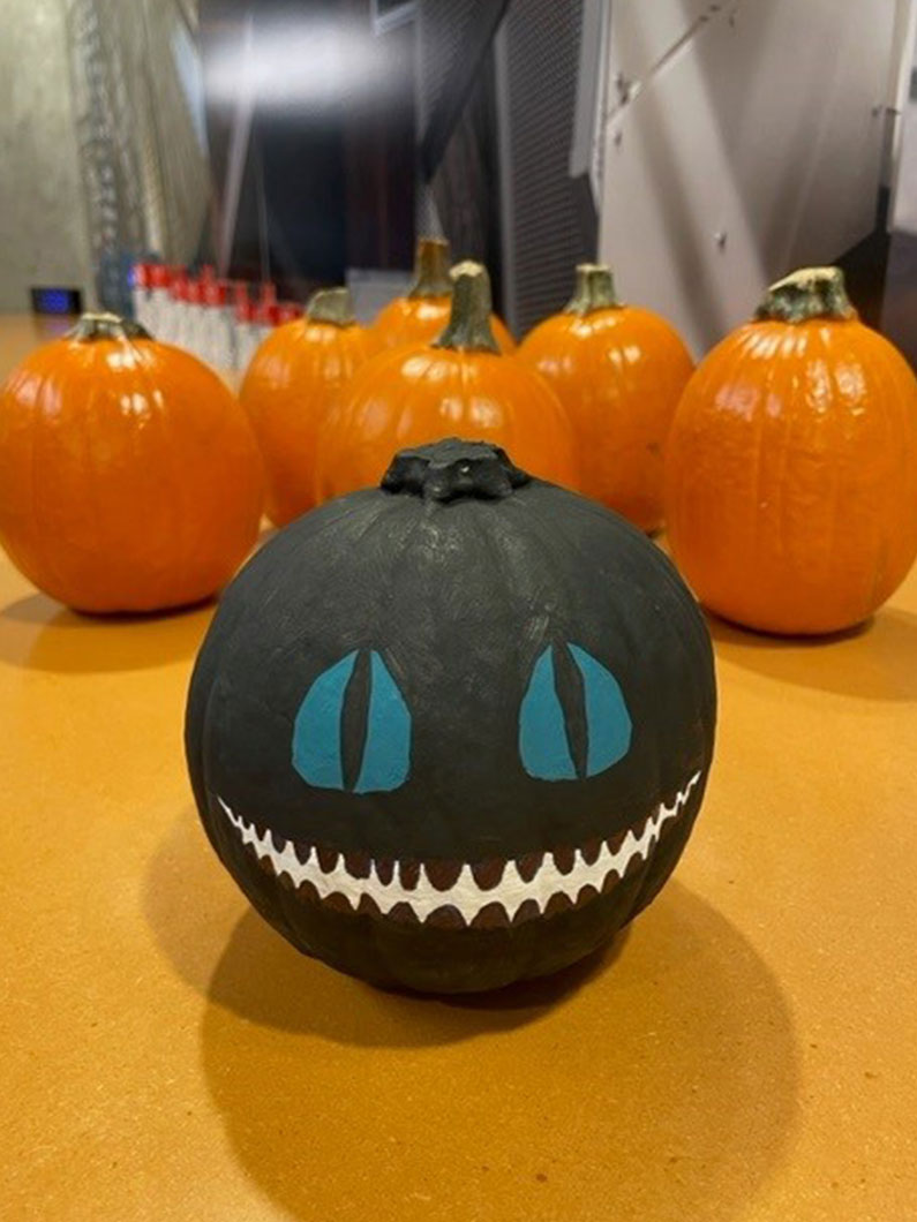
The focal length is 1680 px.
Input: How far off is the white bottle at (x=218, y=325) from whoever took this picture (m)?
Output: 2.22
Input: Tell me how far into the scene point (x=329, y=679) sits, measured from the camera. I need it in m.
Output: 0.56
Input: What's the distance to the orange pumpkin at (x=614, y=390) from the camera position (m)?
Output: 1.13
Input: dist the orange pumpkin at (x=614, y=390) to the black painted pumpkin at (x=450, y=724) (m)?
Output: 0.61
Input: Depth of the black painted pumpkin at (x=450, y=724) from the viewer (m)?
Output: 0.55
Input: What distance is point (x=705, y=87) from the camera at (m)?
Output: 1.30
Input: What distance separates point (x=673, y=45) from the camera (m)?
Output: 1.33
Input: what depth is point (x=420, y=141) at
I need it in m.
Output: 1.87
